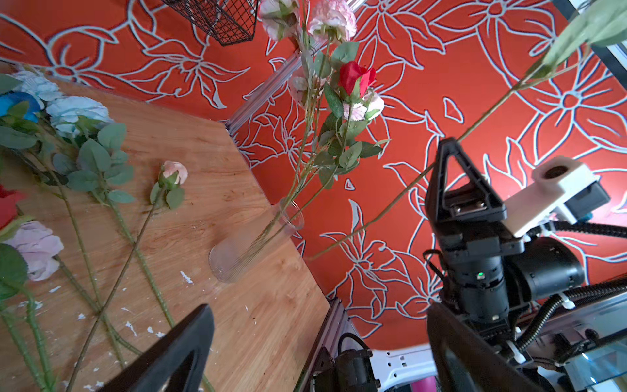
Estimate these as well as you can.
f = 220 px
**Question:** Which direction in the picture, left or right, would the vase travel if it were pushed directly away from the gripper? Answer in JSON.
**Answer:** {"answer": "left"}

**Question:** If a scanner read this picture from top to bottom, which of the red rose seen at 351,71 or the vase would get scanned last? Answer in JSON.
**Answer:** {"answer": "the vase"}

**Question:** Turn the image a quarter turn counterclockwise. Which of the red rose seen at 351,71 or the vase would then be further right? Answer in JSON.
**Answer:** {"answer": "the vase"}

